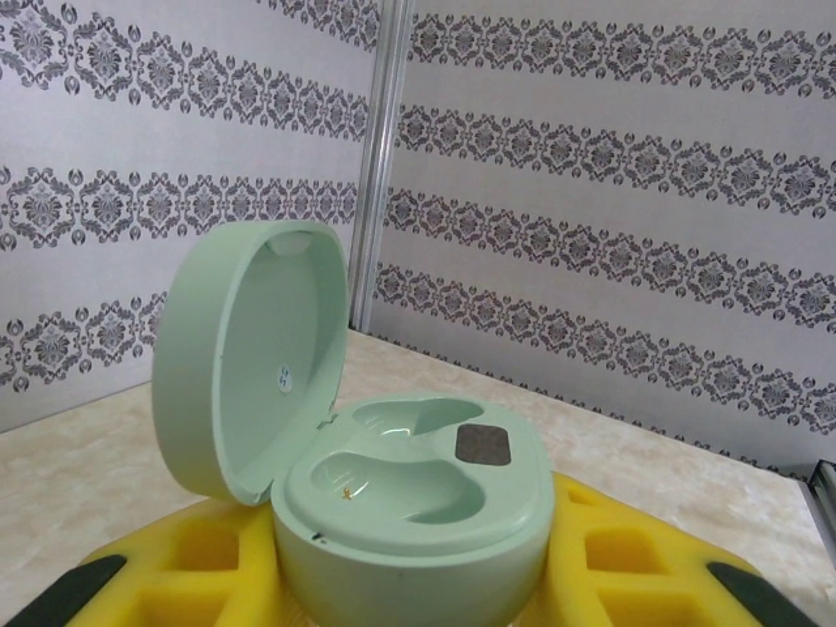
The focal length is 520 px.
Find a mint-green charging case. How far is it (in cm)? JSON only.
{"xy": [413, 499], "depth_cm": 7.4}
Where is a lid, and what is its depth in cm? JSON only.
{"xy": [254, 325], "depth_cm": 8.4}
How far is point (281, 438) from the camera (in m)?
0.091
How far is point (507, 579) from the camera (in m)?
0.061
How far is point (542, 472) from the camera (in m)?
0.076
